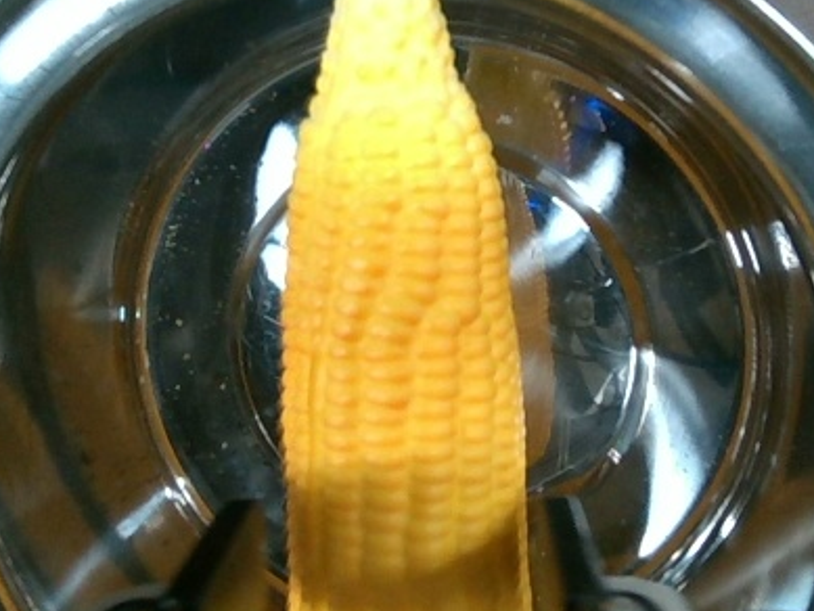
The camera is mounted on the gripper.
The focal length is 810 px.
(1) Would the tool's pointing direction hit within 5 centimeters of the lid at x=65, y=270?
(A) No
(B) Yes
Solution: A
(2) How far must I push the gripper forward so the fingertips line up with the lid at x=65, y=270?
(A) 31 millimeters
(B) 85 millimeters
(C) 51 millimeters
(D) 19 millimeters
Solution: C
